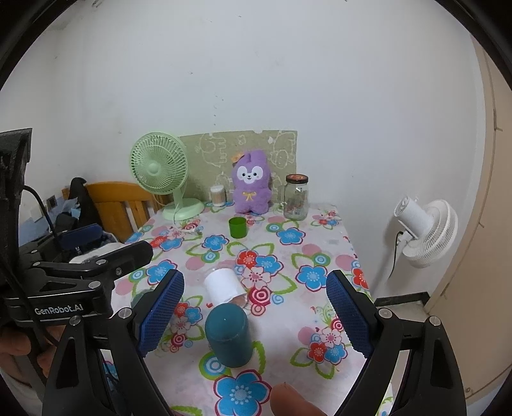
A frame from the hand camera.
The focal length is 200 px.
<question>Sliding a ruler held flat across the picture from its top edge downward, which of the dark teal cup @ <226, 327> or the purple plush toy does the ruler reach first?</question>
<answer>the purple plush toy</answer>
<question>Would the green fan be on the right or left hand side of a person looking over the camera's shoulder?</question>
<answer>left</answer>
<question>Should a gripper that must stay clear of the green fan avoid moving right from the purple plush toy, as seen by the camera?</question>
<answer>no</answer>
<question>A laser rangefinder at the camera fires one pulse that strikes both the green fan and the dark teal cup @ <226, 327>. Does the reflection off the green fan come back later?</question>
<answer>yes</answer>
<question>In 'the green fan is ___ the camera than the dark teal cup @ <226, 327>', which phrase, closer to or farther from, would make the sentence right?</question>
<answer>farther from</answer>
